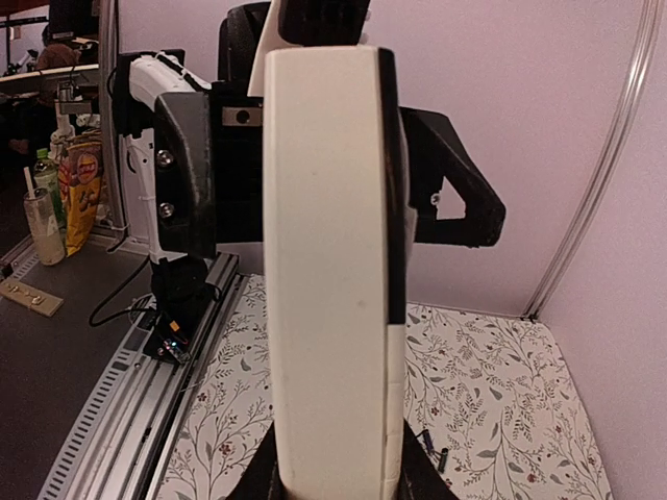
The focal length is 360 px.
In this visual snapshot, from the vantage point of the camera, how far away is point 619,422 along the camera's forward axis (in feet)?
1.418

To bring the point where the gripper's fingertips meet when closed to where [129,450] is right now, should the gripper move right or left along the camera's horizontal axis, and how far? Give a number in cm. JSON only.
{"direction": "left", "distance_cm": 27.9}

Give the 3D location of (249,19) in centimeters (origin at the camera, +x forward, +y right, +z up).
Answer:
(18.5, -5.3, 14.2)

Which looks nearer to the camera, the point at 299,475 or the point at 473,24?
the point at 299,475

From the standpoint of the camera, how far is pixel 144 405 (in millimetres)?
434

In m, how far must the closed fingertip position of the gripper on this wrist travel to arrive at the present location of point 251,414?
0.436

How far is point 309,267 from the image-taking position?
0.209 feet

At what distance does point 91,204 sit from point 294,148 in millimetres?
825

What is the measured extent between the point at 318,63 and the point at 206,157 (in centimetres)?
4.8

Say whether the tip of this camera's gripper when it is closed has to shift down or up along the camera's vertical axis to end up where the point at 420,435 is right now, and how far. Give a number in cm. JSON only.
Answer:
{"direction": "down", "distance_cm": 23.1}

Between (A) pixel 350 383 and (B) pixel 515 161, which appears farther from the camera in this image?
(B) pixel 515 161

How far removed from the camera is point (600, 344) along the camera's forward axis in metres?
0.544

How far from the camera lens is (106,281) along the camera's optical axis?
624 millimetres

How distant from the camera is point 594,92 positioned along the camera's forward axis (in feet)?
1.700

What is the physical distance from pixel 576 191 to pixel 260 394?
73.1cm

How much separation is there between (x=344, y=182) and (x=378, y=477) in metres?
0.061

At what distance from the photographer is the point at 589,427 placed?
49.2cm

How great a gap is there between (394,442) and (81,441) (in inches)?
20.41

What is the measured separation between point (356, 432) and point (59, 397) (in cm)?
57.2

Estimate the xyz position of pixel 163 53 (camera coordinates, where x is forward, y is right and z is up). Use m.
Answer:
(0.369, -0.218, 0.247)

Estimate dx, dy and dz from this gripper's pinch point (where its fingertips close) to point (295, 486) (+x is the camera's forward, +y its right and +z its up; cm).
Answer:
(-2.8, -1.0, 0.0)

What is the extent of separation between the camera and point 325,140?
2.39 inches

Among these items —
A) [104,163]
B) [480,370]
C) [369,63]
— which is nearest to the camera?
[369,63]

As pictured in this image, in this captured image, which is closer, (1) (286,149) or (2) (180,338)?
(1) (286,149)

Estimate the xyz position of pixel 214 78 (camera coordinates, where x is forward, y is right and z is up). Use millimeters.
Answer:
(569, -219, 306)

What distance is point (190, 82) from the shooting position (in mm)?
318

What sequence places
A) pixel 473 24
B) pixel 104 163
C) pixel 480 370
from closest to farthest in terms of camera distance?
pixel 473 24
pixel 480 370
pixel 104 163
